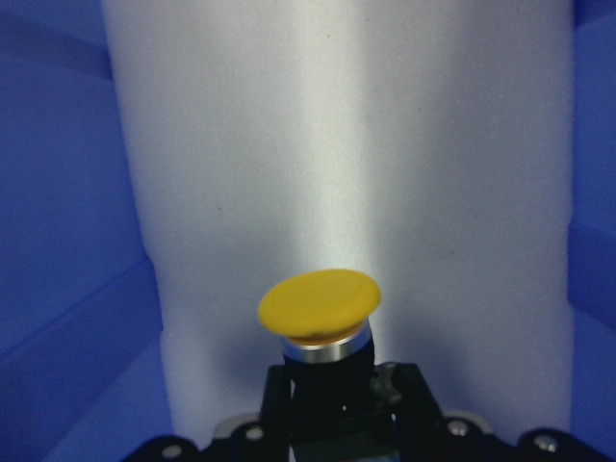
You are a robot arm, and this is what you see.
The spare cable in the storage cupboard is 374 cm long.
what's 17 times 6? 17 times 6 is 102.
Say the depth of point <323, 64>. No need to be exact. Say it as you would aloud. seventeen centimetres
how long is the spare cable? 374 cm
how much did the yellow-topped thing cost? Can't tell from a photo.
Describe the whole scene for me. A yellow round-topped piece with a silvery band under it sits at the bottom centre, next to dark gripper hardware. Behind it is a plain whitish surface with a bright vertical streak of light. Blue panels or walls run down both sides.
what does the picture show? A close view of a yellow disc-like tip on a dark gripper, over a pale surface with blue sides.
From the camera's point of view, is point <314, 398> or point <384, 336> farther away? point <384, 336>
What's the depth of the point at pixel <320, 304> in this frame? No need to be exact. Say it as you would aloud. fourteen centimetres
In this picture, how far from the camera is point <447, 121>? No need to be exact. Say it as you would aloud. seventeen centimetres
